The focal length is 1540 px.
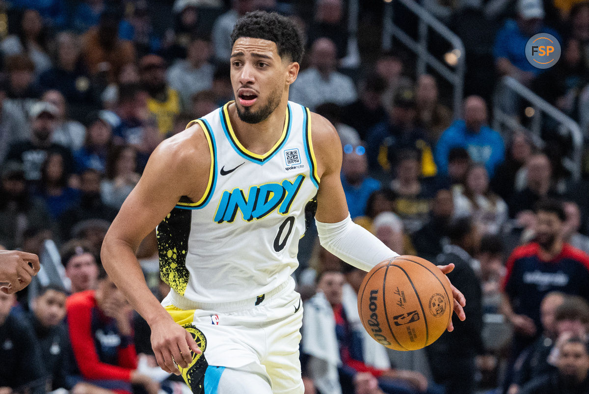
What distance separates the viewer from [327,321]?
13695 millimetres

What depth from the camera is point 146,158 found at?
17734 mm

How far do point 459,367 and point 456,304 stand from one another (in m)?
6.81

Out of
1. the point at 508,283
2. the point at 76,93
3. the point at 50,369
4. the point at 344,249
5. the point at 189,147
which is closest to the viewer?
the point at 189,147

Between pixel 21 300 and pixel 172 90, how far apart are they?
625 cm

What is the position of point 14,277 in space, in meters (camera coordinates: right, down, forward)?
(-1.22, 0.35, 6.73)

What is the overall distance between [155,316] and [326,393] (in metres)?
7.25

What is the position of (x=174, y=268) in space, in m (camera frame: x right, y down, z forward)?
(-0.58, 0.34, 7.35)

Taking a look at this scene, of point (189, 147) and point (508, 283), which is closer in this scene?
point (189, 147)

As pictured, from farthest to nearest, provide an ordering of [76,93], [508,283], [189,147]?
[76,93], [508,283], [189,147]

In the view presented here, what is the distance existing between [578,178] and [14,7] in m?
8.51

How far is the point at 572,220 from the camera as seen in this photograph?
17.8 m

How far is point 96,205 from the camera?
53.3 ft

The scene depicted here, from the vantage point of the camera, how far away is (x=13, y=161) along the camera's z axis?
56.4 ft

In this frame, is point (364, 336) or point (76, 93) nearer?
point (364, 336)

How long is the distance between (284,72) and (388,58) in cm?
1472

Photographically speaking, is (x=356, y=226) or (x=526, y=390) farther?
(x=526, y=390)

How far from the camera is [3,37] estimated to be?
70.9 feet

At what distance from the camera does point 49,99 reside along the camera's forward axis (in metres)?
18.3

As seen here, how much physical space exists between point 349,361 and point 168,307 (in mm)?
6804

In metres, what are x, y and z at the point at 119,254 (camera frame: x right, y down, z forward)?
(-0.76, 0.25, 6.63)

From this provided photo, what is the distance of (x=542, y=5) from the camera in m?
25.4

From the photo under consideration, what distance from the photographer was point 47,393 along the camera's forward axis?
12.3 metres
